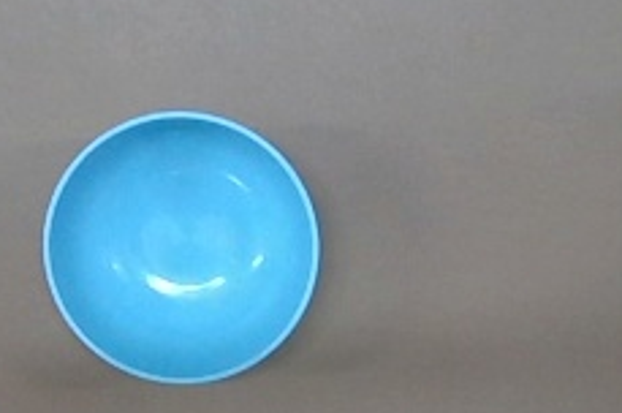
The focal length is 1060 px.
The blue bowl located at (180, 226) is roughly 5.3 inches across.
